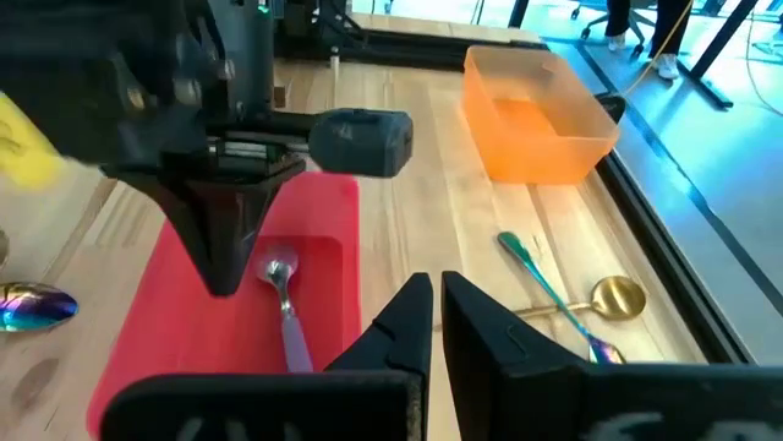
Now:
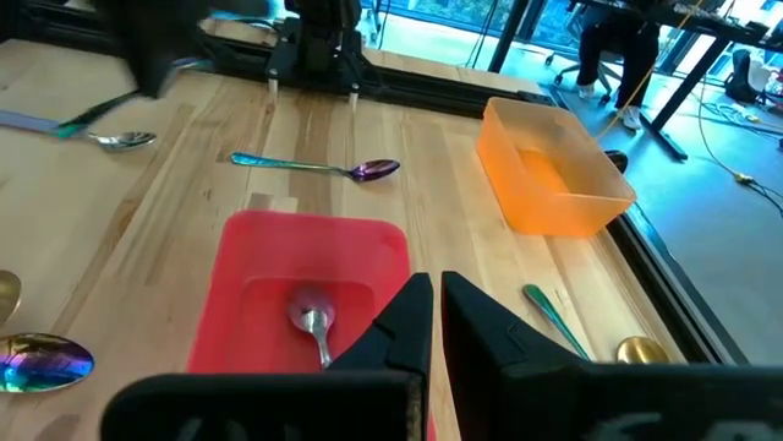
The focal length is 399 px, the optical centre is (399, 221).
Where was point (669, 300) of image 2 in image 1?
[657, 241]
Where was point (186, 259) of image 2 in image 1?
[162, 223]
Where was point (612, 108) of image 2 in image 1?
[646, 58]
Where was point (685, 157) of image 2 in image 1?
[730, 104]
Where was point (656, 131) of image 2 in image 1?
[696, 79]
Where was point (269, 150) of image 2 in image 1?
hidden
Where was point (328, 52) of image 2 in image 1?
[304, 16]
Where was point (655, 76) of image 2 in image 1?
[695, 18]
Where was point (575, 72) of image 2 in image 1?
[604, 23]
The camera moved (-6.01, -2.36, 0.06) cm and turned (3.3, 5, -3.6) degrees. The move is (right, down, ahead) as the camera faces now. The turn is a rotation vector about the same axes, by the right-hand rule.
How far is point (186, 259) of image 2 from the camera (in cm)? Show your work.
Match in image 1: (162, 223)
Lens distortion: small
Without the rotation = (162, 223) rotated by (-3.3, -5, 3.6) degrees = (112, 230)
Shift in x = 112 - 186 = -74 px
Pixels from centre = 112 - 399 = -287 px
Depth = (focal length × move right - pixels from centre × move ahead) / shift = (399 × (-6.01) - (-287) × 0.06) / (-74) = (-2397.99 - (-17.22)) / (-74) = -2380.77 / (-74) = 32.2 cm
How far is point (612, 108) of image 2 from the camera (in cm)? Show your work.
Match in image 1: (646, 58)
Lens distortion: small
Without the rotation = (646, 58) rotated by (-3.3, -5, 3.6) degrees = (604, 105)
Shift in x = 604 - 612 = -8 px, too small to triangulate
Estimated depth ≈ 312.7 cm
